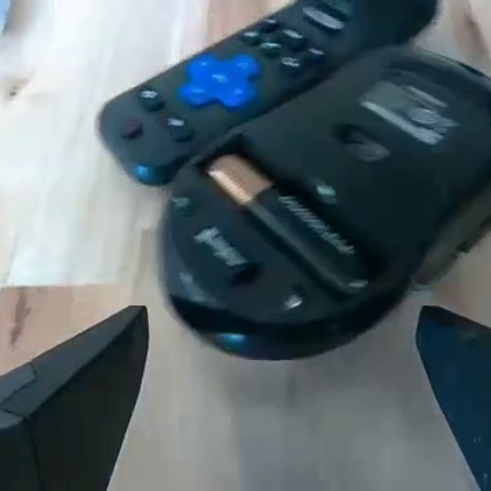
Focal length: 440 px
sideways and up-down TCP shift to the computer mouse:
Right: 1 centimetre, up: 3 centimetres.
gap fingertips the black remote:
10 centimetres.
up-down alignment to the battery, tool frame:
Up: 3 centimetres.
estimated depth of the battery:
10 centimetres.
